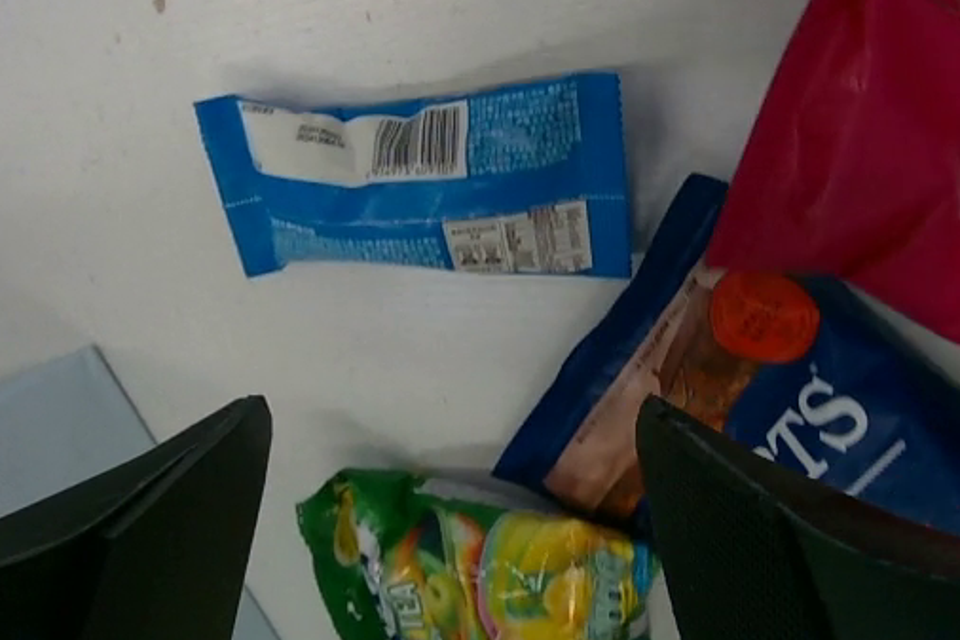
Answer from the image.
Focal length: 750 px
bar in view = Yes.
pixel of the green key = Not in frame.
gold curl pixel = Gold curl not visible.
